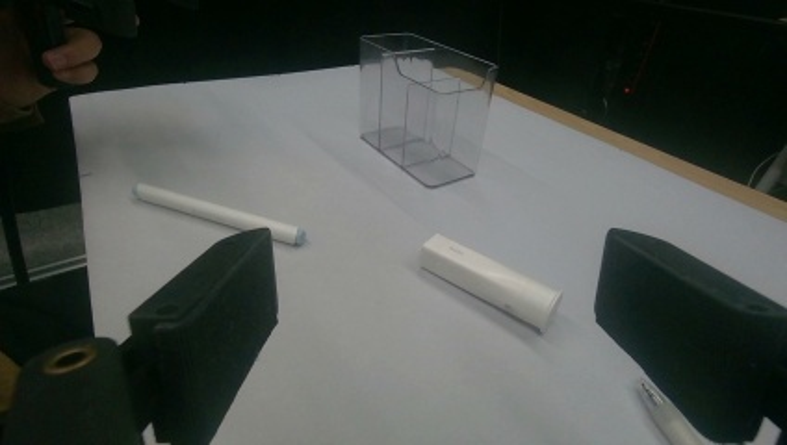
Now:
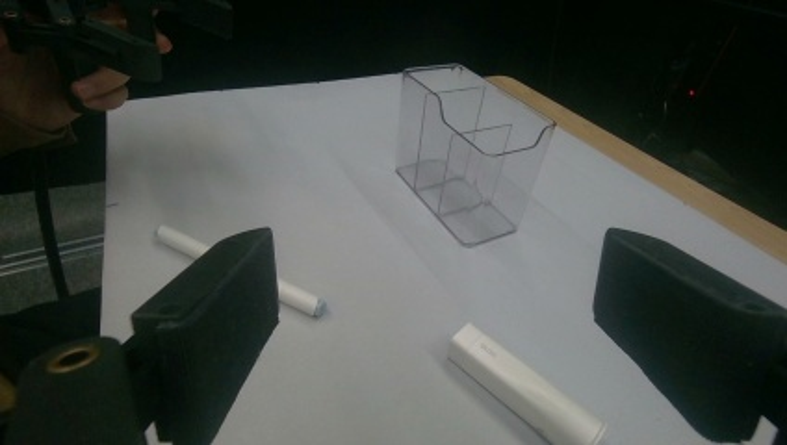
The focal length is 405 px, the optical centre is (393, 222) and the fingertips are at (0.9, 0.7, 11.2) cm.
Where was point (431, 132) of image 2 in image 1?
[389, 91]
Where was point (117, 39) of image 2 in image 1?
out of view
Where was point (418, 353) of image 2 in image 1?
[394, 267]
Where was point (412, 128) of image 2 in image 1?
[372, 90]
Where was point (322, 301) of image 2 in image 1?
[301, 230]
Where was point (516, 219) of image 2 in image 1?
[473, 166]
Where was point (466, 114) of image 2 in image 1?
[420, 70]
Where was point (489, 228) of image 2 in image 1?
[449, 174]
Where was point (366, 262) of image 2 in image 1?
[339, 204]
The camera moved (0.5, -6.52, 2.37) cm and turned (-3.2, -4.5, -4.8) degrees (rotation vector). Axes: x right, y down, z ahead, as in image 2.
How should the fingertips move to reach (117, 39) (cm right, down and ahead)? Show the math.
Match in image 1: out of view, so can't triangulate
Depth ~ 23.0 cm
Right of the camera ~ -15.8 cm
Down from the camera ~ -10.5 cm
From the fingertips = (right, down, depth) - fingertips = (-15.8, -10.5, 23.0) - (0.9, 0.7, 11.2) = (-16.7, -11.2, 11.8) cm
Would the fingertips close on that exact spot? no
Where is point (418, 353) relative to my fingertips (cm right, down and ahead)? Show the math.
Match in image 1: (394, 267)
Lens distortion: small
With the camera's turn undone = (394, 267) rotated by (3.2, 4.5, 4.8) degrees = (423, 246)
Parallax in y = 246 - 353 = -107 px
Pixels from centre = 246 - 222 = 24 px
Depth = (focal length * move down - pixels from centre * move ahead) / parallax = (405 * (-6.52) - 24 * 2.37) / (-107) = (-2640.6 - 56.88) / (-107) = -2697.48 / (-107) = 25.2 cm
Right of the camera = (x - centre x) * depth / focal length = (418 - 393) * 25.2 / 405 = 1.6 cm
Down from the camera = (y - centre y) * depth / focal length = (353 - 222) * 25.2 / 405 = 8.2 cm
From the fingertips = (right, down, depth) - fingertips = (1.6, 8.2, 25.2) - (0.9, 0.7, 11.2) = (0.7, 7.5, 14.0) cm
Would the fingertips close on that exact spot? no
